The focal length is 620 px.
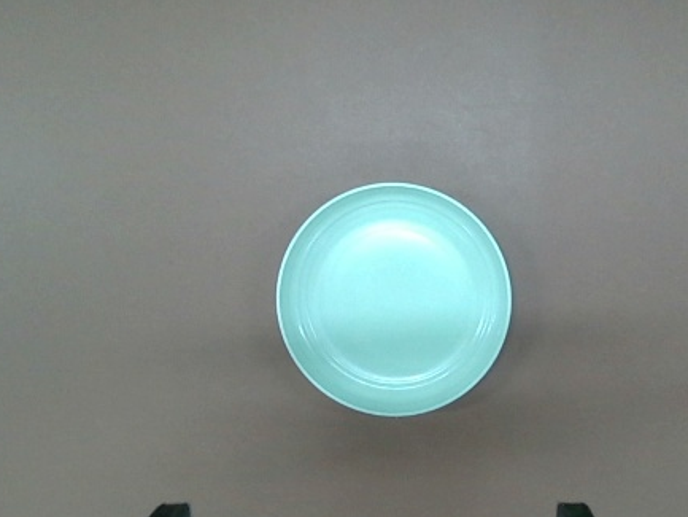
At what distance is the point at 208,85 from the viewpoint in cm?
54.7

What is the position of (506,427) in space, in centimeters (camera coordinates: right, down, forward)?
(14.4, 15.0, 53.1)

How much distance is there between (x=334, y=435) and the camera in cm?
55.2

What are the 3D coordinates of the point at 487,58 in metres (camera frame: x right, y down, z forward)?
(0.120, -0.168, 0.512)

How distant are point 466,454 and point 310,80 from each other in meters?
0.353

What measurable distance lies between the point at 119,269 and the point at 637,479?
1.637 feet

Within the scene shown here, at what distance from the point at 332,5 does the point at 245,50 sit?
8.3 centimetres

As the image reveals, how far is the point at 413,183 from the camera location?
0.529m

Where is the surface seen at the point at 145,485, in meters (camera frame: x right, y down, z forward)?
(-0.181, 0.210, 0.580)

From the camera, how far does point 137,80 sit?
0.555 m

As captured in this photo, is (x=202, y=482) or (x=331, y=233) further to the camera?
(x=202, y=482)

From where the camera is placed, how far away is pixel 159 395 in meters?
0.572

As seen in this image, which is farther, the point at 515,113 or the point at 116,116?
the point at 116,116

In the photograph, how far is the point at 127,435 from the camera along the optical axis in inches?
22.79

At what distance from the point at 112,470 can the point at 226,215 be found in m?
0.259

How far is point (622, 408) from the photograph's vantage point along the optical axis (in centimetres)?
51.5

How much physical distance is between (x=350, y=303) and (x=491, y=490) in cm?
21.3

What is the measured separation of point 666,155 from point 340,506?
422mm

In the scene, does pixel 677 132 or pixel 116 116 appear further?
pixel 116 116

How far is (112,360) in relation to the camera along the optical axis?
0.576 meters

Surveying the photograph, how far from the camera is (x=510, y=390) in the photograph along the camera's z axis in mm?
528
